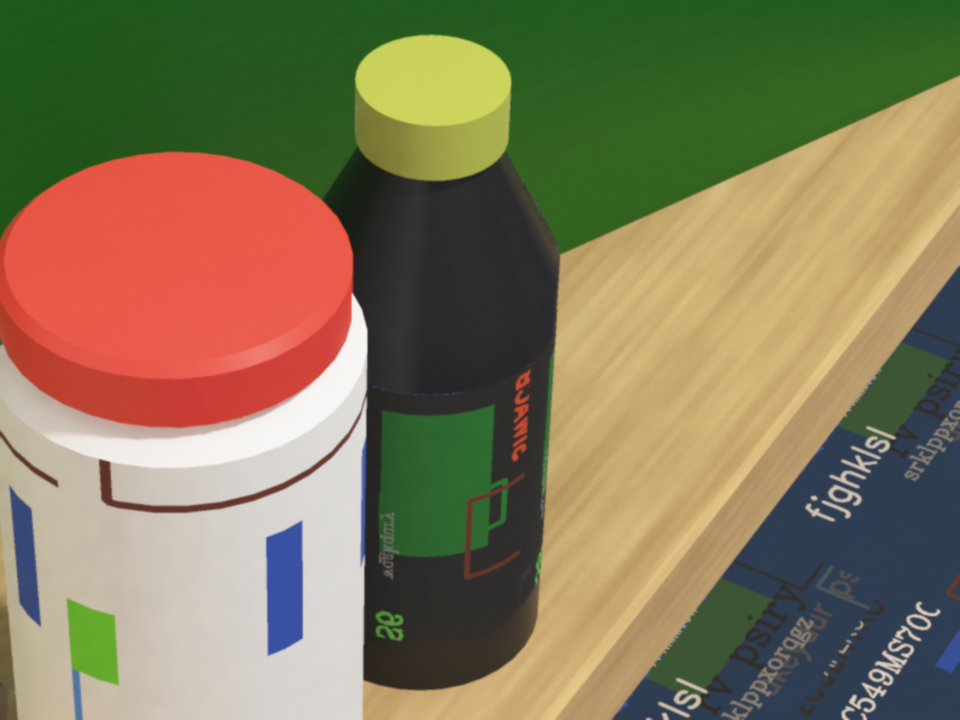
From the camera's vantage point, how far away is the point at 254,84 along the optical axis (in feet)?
2.288

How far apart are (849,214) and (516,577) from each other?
186 mm

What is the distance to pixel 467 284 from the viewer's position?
2.023 feet

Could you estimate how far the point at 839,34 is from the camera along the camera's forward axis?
32.26 inches

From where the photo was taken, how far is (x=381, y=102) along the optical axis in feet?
1.981

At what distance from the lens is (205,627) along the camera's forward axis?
1.892 feet

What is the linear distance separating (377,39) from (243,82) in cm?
3.6

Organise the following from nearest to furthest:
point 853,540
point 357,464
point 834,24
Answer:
point 357,464
point 834,24
point 853,540

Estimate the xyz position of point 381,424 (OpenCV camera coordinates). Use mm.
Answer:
(-20, 13, 634)

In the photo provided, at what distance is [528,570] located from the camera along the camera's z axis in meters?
0.677

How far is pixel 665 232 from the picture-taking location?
2.646 feet

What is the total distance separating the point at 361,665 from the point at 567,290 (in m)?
0.185

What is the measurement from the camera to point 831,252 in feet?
2.633

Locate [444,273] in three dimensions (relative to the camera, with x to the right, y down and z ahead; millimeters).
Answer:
(-7, -17, 615)

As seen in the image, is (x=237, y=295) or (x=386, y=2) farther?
(x=386, y=2)

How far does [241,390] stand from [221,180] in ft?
0.168

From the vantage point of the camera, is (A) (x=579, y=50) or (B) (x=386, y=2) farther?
(A) (x=579, y=50)
